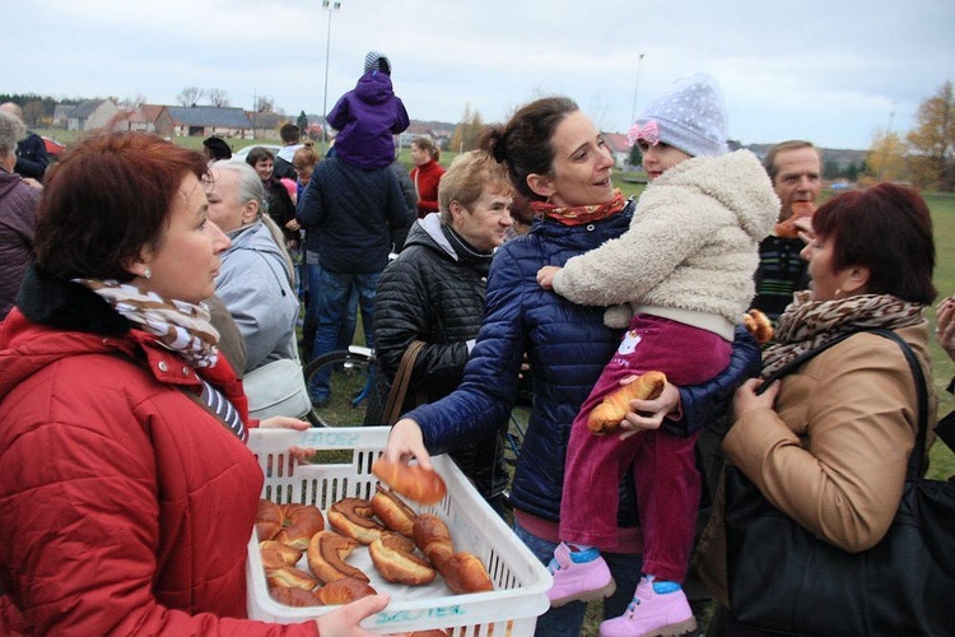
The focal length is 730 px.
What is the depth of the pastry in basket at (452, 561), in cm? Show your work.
Opposite edges: (420, 514), (478, 592)
Real size ≈ 23.1 cm
Size in the image = √((478 - 420)² + (592 - 514)²) = 97 px
Depth = focal length · real size / size in the image = 730 · 23.1 / 97 = 173.8 cm
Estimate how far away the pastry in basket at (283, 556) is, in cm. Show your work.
Opposite edges: (261, 554), (302, 554)
Real size ≈ 10.1 cm
Size in the image = 302 - 261 = 41 px
Depth = focal length · real size / size in the image = 730 · 10.1 / 41 = 179.8 cm
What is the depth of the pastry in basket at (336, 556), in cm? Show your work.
Opposite edges: (312, 537), (368, 582)
Real size ≈ 17.5 cm
Size in the image = √((368 - 312)² + (582 - 537)²) = 72 px
Depth = focal length · real size / size in the image = 730 · 17.5 / 72 = 177.4 cm
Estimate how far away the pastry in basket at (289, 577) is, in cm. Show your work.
Opposite edges: (266, 575), (316, 580)
Real size ≈ 11.7 cm
Size in the image = √((316 - 266)² + (580 - 575)²) = 50 px
Depth = focal length · real size / size in the image = 730 · 11.7 / 50 = 170.8 cm
